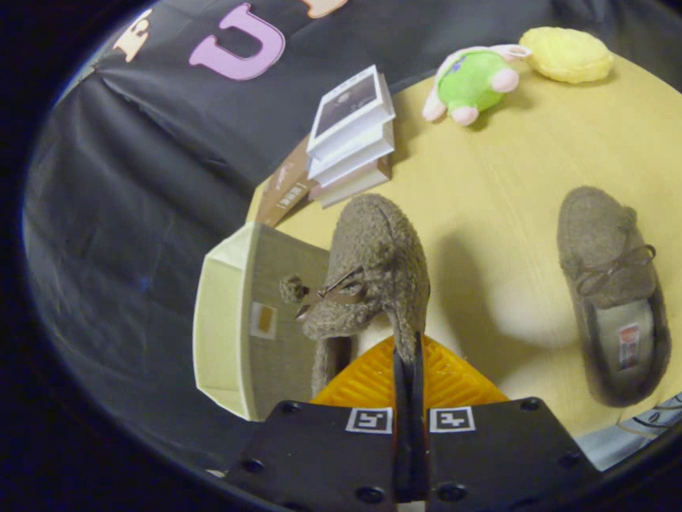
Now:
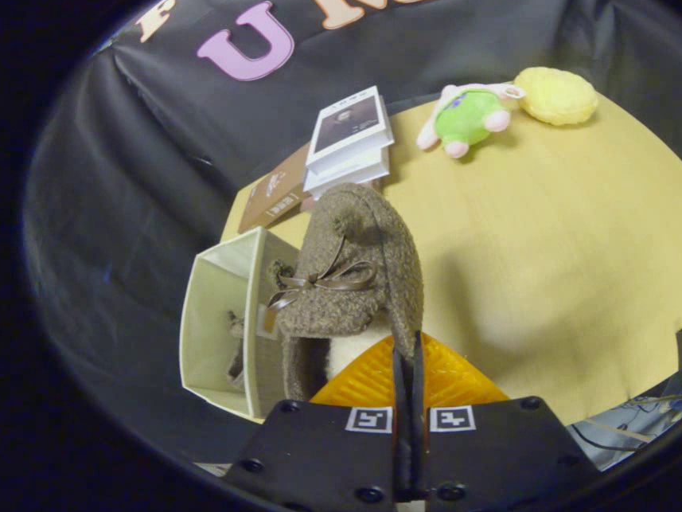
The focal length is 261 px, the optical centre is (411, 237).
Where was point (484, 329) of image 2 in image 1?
[501, 318]
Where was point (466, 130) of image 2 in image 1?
[473, 94]
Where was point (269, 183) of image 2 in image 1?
[279, 176]
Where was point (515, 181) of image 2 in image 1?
[534, 145]
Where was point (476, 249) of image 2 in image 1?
[495, 226]
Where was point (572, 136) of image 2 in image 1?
[592, 94]
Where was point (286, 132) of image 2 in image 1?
[295, 123]
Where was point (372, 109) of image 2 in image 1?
[371, 86]
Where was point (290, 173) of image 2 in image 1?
[296, 162]
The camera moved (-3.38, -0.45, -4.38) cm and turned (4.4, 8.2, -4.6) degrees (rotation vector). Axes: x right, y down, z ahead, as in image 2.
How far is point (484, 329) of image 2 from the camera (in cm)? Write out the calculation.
Same point in image 1: (501, 318)
Lens distortion: too large to triangulate
Depth by eye ≈ 30.0 cm
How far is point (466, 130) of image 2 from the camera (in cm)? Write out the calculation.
Same point in image 1: (473, 94)
Lens distortion: too large to triangulate
Depth by eye ≈ 40.8 cm
